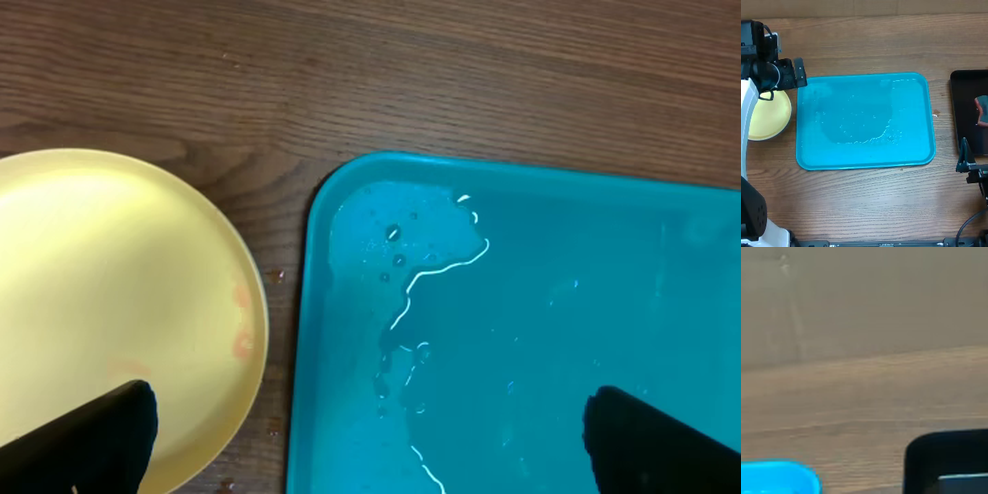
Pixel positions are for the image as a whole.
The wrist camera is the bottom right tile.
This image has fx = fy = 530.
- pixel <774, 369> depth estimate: 657 mm
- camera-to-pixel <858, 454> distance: 463 mm
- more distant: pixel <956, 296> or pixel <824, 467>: Pixel <956, 296>
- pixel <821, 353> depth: 653 mm
